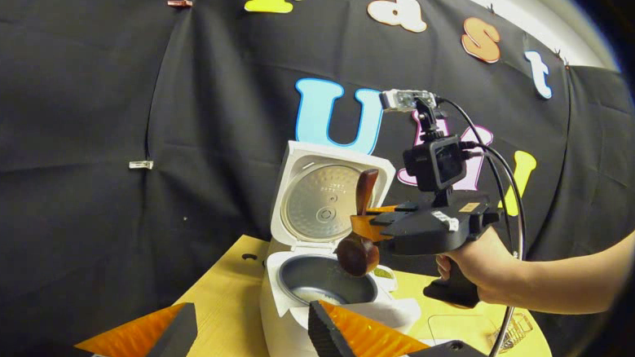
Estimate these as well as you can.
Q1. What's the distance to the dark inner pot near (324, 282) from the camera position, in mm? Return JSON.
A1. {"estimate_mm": 568}

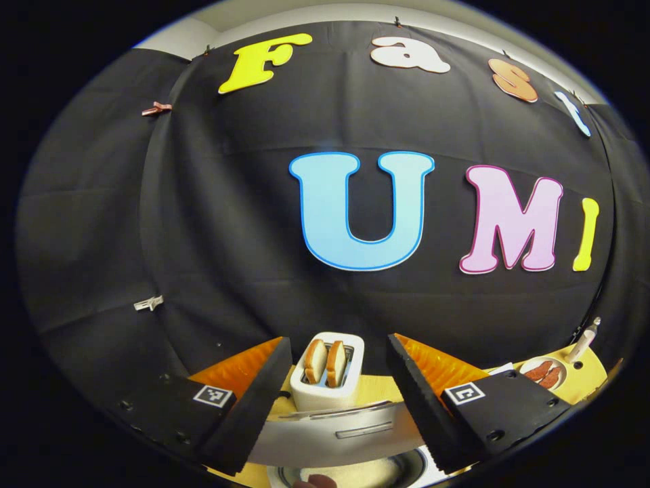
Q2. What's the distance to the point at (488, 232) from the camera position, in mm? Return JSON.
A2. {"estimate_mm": 402}

